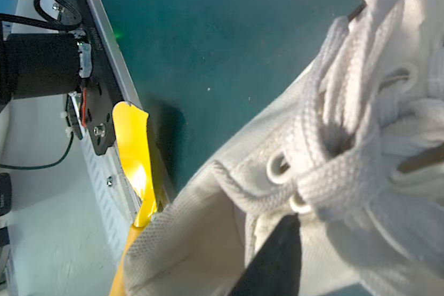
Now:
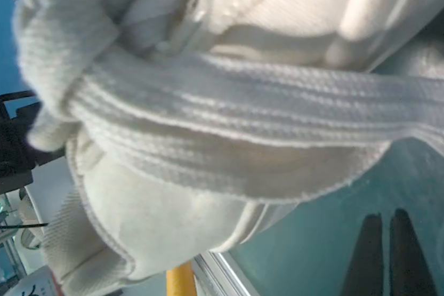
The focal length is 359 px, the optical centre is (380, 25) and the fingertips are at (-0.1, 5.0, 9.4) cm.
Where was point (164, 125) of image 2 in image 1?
[404, 258]
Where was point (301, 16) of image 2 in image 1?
out of view
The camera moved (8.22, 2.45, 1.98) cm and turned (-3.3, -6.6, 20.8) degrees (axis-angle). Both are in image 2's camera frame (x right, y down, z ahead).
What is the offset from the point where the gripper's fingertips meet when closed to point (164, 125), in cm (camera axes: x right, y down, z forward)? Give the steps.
In image 1: (404, 258)
Lens distortion: small
Corrected for the turn = (404, 258) rotated by (3.3, 6.6, -20.8) degrees = (521, 205)
Disparity in x = 521 - 164 = 357 px
Pixels from centre = 521 - 380 = 141 px
Depth = (focal length × move right - pixels from centre × move ahead) / disparity = (359 × 8.22 - 141 × 1.98) / 357 = (2950.98 - 279.18) / 357 = 2671.8 / 357 = 7.5 cm
Right of the camera = (x - centre x) × depth / focal length = (164 - 380) × 7.5 / 359 = -4.5 cm
Down from the camera = (y - centre y) × depth / focal length = (125 - 25) × 7.5 / 359 = 2.1 cm
Offset = (right, down, depth) - fingertips = (-4.5, 2.1, 7.5) - (-0.1, 5.0, 9.4) = (-4.4, -2.9, -1.9) cm
Would closing now pinch that exact spot? no
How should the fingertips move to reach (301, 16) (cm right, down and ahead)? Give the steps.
In image 1: out of view, so can't triangulate
Depth by eye ≈ 7.7 cm
Right of the camera = (x - centre x) × depth / focal length = (301 - 380) × 7.7 / 359 = -1.7 cm
Down from the camera = (y - centre y) × depth / focal length = (16 - 25) × 7.7 / 359 = -0.2 cm
Offset = (right, down, depth) - fingertips = (-1.7, -0.2, 7.7) - (-0.1, 5.0, 9.4) = (-1.6, -5.2, -1.7) cm
Would closing now pinch that exact spot? no
